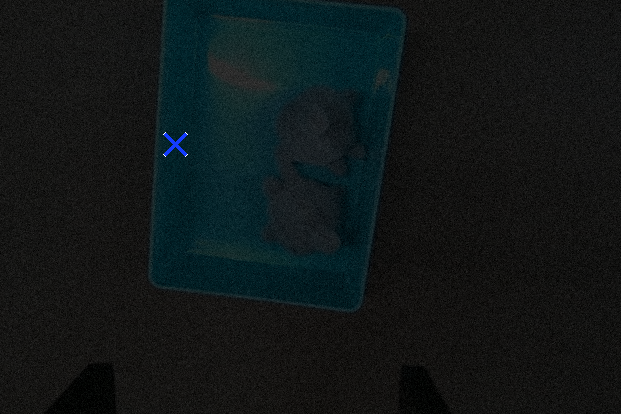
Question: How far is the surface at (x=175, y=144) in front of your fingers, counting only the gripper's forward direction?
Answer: 16.0 inches.

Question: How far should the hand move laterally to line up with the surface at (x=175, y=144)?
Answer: 4.7 inches left.

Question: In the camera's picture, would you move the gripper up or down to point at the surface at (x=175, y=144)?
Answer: Up.

